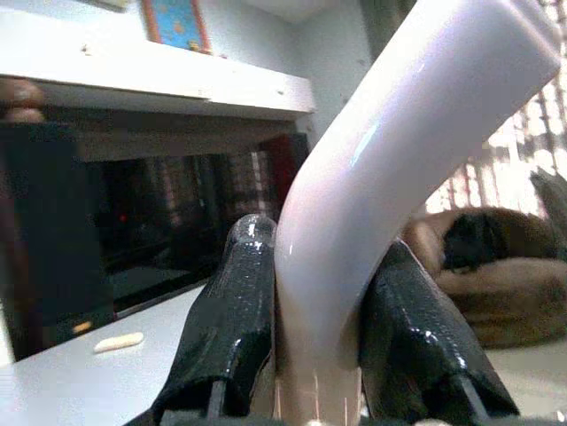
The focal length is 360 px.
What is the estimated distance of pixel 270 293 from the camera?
2.57 inches

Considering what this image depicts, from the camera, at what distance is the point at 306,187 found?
0.068 metres

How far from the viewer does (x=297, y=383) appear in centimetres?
7.6

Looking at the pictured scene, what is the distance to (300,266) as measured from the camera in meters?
0.065

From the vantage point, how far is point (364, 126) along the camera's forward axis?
63 mm

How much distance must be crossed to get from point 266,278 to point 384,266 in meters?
0.022

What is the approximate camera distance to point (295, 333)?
0.070 meters

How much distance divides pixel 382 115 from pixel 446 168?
0.050 feet

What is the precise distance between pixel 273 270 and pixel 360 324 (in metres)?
0.019

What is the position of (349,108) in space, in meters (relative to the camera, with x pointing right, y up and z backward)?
(0.013, 0.019, -0.069)

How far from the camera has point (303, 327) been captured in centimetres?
6.9

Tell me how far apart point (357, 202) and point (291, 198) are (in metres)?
0.016

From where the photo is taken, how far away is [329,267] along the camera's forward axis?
0.064m

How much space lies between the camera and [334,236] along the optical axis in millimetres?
63

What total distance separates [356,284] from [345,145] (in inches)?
0.99

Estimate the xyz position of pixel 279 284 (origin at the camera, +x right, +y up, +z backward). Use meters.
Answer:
(-0.001, -0.014, -0.068)

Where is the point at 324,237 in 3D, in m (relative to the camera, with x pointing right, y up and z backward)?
(0.007, -0.005, -0.064)

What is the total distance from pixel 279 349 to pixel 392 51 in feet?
0.206
